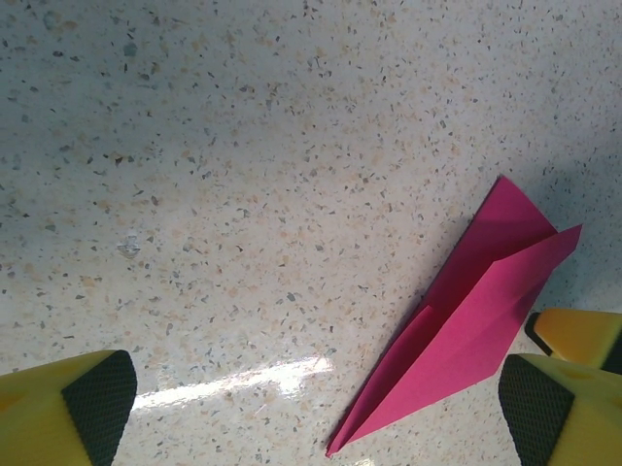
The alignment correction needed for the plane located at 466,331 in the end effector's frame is 8.5 cm to the right and 7.4 cm down.
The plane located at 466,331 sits 15.0 cm from the gripper's fingertips.
